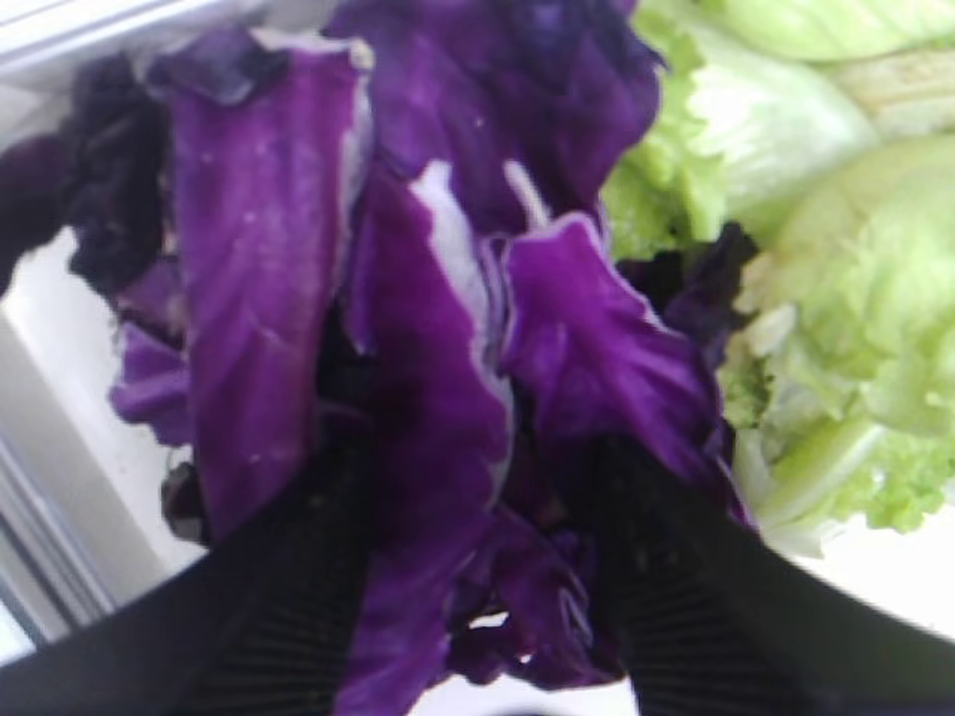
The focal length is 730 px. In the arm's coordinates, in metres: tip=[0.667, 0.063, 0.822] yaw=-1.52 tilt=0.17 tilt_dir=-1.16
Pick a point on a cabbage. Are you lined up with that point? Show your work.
Cabbage: at (434, 449)
Where the gripper would land: (485, 492)
Gap right in the picture: about -0.008 m
Gap up in the picture: about 0.010 m
Picture right, in the arm's axes = (cos(yaw), sin(yaw)) = (cos(-1.52), sin(-1.52)) = (0.051, -0.999)
Picture up, in the arm's axes = (-sin(yaw), cos(yaw)) = (0.999, 0.051)
Move = gap right * picture right + gap up * picture up = -0.008 * (0.051, -0.999) + 0.010 * (0.999, 0.051) = (0.010, 0.009) m
New position = tip + move = (0.667, 0.063) + (0.010, 0.009) = (0.677, 0.072) m
Distance to move = sqrt(0.010^2 + 0.009^2) = 0.013 m
Lined up (within 0.02 m)? 0.013 < 0.02, so yes
